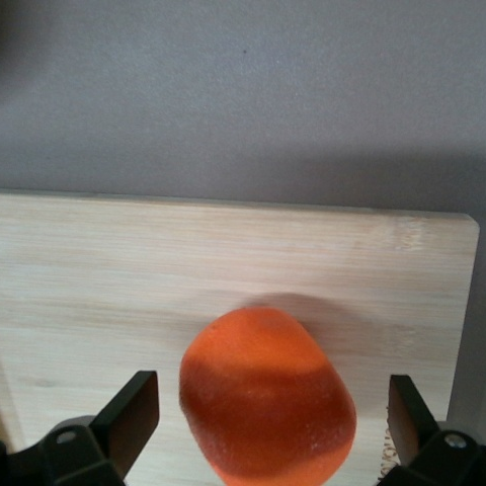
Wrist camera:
**Question:** Depth estimate for the orange, please.
**Answer:** I'd say 13.6 cm.

